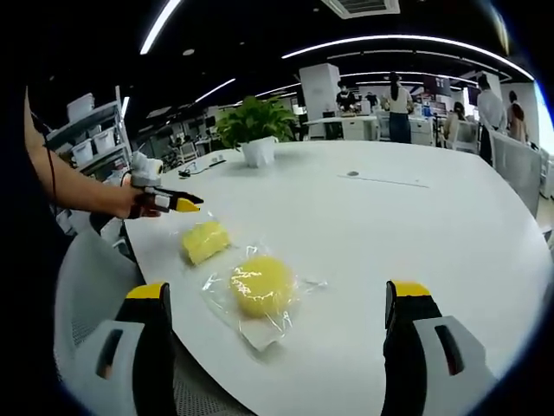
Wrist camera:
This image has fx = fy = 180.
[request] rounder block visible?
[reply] Yes.
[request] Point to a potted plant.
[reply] (255, 130)
